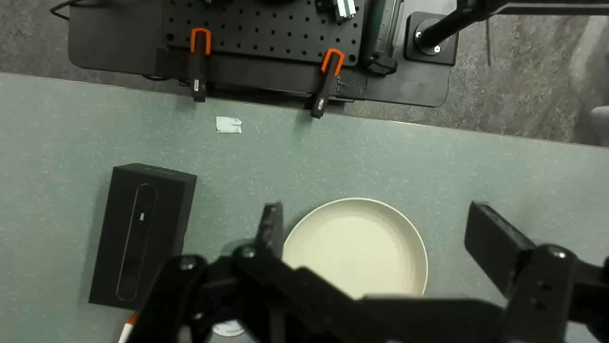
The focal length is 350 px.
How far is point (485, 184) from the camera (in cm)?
62.1
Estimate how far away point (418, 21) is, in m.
0.593
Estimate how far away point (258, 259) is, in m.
0.112
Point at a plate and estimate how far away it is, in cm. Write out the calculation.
Position in the image: (354, 241)
Edges: (303, 217), (427, 280)
Apparent size = √((427 - 303)² + (280 - 217)²) = 139 px
Real size ≈ 23.6 cm
Depth = focal length · real size / apparent size = 350 · 23.6 / 139 = 59.4 cm
